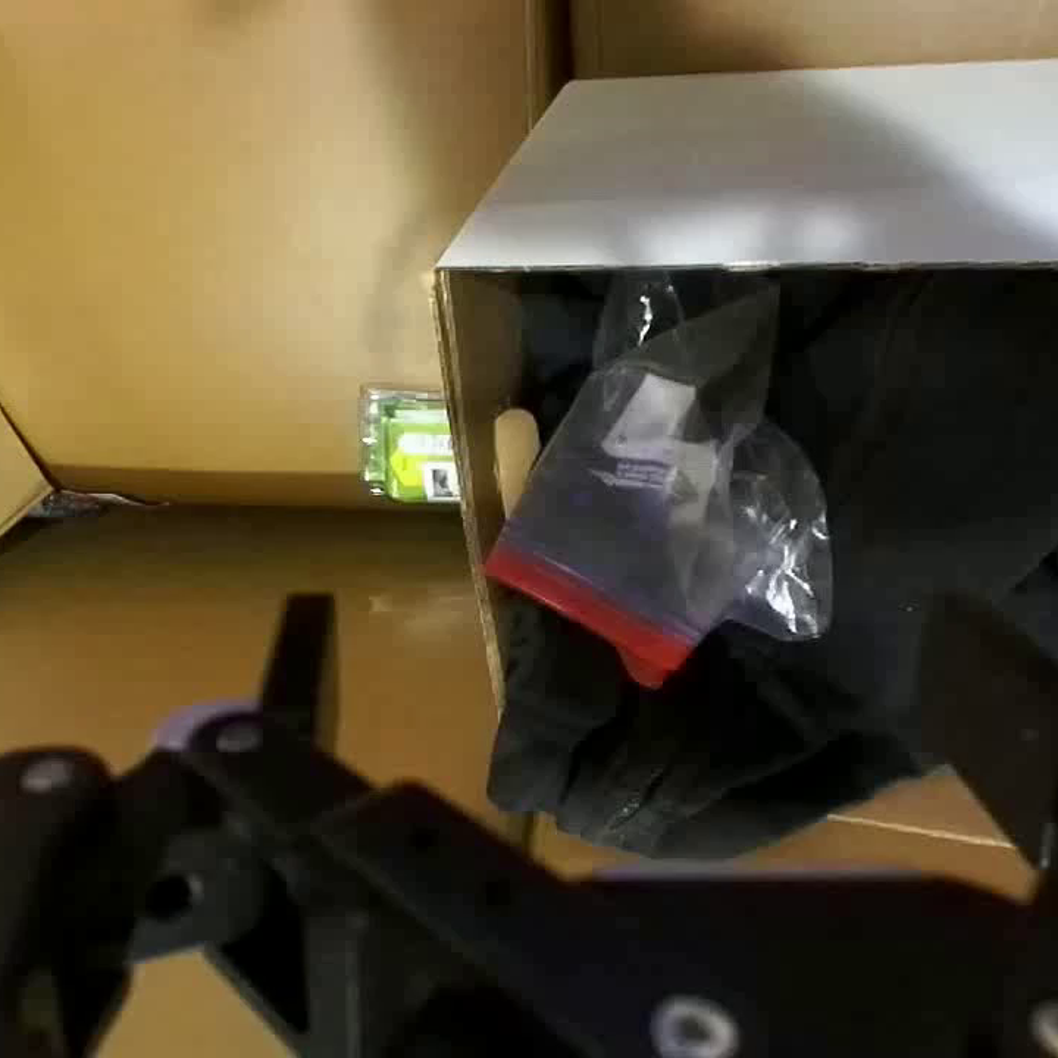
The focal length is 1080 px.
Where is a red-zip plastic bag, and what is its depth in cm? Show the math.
Pixel: (635, 492)
Endpoints: (615, 359), (685, 663)
Apparent size = √((685 - 615)² + (663 - 359)²) = 312 px
True size ≈ 13.2 cm
Depth = focal length · true size / apparent size = 1080 · 13.2 / 312 = 45.7 cm
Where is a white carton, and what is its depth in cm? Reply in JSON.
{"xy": [898, 168], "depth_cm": 47.1}
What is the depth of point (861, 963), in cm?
8.6
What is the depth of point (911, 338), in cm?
47.3
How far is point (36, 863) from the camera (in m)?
0.094
